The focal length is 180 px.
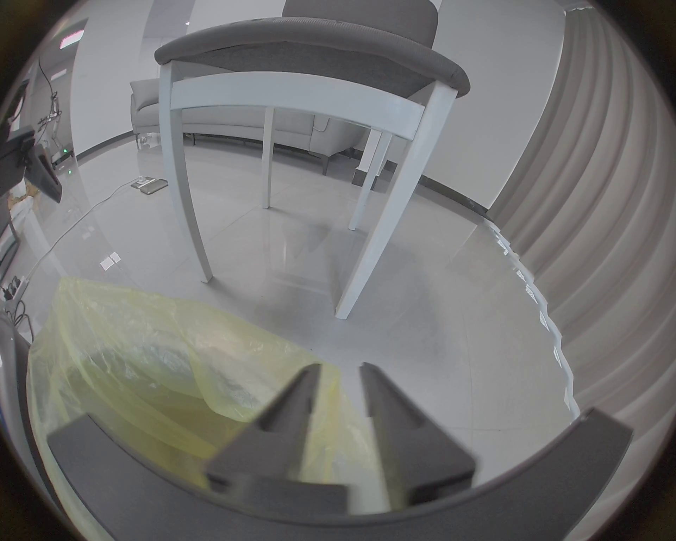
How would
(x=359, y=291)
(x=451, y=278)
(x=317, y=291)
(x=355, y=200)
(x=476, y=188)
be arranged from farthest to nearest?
(x=476, y=188) → (x=355, y=200) → (x=451, y=278) → (x=317, y=291) → (x=359, y=291)

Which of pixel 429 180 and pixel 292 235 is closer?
pixel 292 235

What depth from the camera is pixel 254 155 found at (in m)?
1.08

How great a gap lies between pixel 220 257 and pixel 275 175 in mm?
648

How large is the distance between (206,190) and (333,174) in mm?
735

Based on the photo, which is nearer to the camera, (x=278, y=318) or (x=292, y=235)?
(x=278, y=318)

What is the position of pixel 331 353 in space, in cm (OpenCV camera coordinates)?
(-1.4, 16.2, 34.3)

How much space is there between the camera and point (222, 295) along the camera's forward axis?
369 millimetres

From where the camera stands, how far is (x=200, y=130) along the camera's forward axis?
94.8cm

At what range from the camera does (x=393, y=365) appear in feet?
1.15

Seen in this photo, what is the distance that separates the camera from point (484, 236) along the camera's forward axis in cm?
107.6

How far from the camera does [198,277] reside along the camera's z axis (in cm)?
38.1

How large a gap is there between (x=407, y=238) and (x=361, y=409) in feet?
2.10

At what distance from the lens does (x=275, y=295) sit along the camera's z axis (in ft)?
1.33

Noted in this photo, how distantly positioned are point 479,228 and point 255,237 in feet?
4.92

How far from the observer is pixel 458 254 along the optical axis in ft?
2.48

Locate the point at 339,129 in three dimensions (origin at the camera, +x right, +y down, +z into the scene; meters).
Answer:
(0.008, -0.732, 0.802)

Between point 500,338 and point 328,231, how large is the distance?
0.69 m

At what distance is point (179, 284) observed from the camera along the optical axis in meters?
0.35

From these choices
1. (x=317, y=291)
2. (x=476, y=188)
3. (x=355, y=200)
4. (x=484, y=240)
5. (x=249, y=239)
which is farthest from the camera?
(x=476, y=188)

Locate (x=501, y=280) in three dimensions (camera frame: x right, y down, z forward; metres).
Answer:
(0.820, 0.049, 0.721)

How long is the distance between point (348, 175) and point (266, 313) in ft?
3.48

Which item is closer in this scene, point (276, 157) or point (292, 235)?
point (292, 235)
